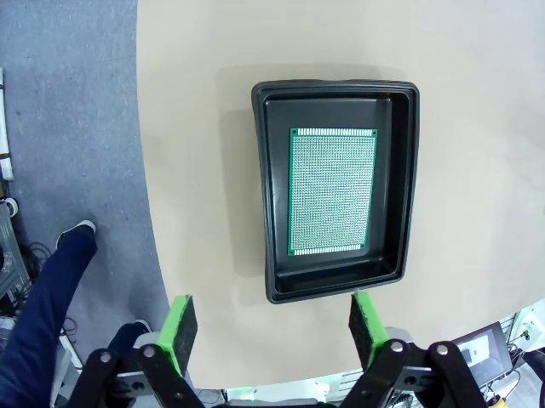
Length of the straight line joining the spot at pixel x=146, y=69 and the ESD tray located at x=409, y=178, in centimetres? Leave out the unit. 23.9
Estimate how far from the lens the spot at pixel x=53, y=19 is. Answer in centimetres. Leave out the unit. 78.1
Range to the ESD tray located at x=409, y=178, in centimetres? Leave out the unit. 25.1
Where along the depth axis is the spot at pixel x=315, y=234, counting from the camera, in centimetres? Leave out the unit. 28.6
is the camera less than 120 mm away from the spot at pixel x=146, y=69 nope
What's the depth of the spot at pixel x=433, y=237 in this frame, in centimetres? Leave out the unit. 31.6
